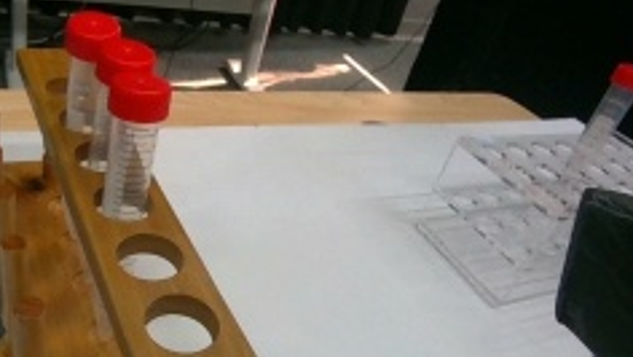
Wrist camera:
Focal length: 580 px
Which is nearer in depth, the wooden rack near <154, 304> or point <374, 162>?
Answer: wooden rack near <154, 304>
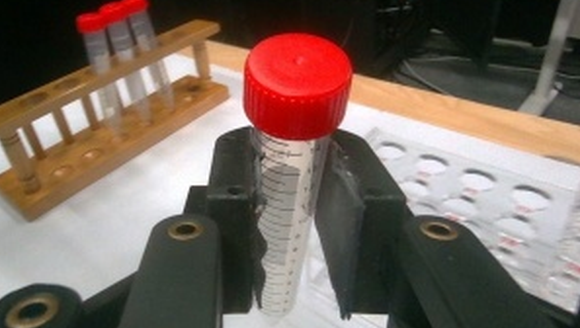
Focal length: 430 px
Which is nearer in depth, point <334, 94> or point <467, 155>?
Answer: point <334, 94>
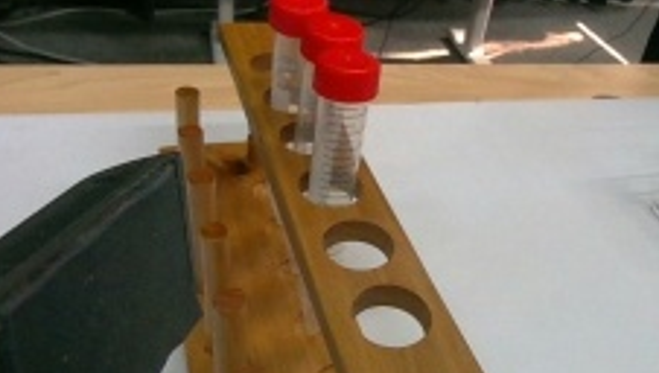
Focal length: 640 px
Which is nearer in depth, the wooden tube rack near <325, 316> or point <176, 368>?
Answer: wooden tube rack near <325, 316>
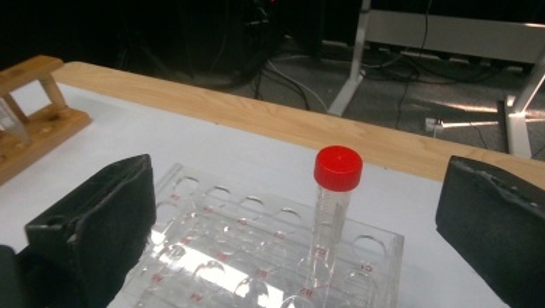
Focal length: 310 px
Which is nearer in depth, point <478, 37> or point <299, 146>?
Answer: point <299, 146>
